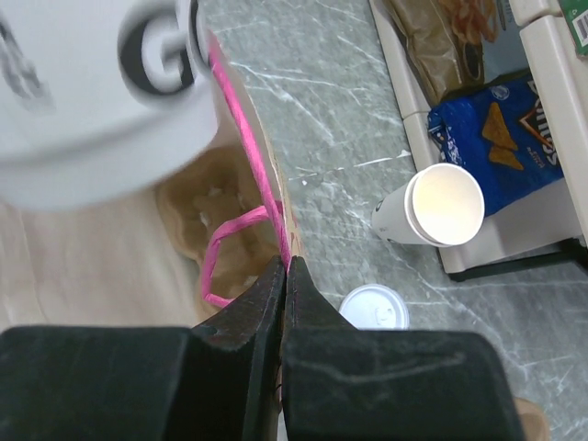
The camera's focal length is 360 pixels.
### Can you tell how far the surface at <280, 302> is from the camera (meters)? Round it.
about 0.10m

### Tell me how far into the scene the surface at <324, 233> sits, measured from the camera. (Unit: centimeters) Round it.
about 47cm

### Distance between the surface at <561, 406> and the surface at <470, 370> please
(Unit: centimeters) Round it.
about 67cm

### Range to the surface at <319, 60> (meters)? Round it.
about 0.51m

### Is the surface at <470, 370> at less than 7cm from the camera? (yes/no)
yes

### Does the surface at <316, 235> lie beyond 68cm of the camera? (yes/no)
no

